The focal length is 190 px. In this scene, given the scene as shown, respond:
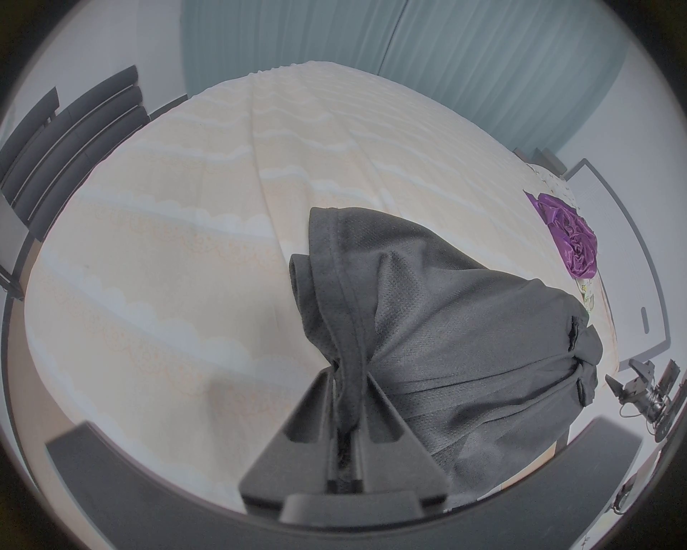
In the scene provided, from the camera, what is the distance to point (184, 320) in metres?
0.080

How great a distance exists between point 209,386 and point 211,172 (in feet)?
0.532

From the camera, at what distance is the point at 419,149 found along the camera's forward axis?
247 mm

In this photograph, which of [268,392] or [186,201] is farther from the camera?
[186,201]

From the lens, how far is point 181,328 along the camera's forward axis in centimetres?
7.8

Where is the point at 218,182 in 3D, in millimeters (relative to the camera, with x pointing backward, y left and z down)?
(-125, 100, -75)

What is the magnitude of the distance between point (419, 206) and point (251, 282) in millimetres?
167

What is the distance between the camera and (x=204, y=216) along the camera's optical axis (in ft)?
0.359

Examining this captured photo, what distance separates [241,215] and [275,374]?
0.104m

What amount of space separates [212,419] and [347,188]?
18.6 centimetres

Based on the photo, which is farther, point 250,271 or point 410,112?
point 410,112

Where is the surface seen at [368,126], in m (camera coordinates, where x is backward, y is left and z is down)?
(-0.238, -0.040, -0.229)

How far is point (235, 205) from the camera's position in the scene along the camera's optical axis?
119mm

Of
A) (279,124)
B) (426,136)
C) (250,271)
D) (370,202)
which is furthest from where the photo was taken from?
(426,136)

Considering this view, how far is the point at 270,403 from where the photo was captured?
0.076 m

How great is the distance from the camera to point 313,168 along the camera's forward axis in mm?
158

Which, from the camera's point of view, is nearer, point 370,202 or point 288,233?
point 288,233

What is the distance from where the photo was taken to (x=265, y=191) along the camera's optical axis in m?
0.132

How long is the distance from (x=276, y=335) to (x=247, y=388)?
0.031 metres

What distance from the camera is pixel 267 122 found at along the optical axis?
179 mm

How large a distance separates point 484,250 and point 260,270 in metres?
0.224

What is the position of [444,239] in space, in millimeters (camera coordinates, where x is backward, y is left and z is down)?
(-165, -100, -35)

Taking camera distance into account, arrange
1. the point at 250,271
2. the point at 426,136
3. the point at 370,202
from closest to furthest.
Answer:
the point at 250,271 < the point at 370,202 < the point at 426,136
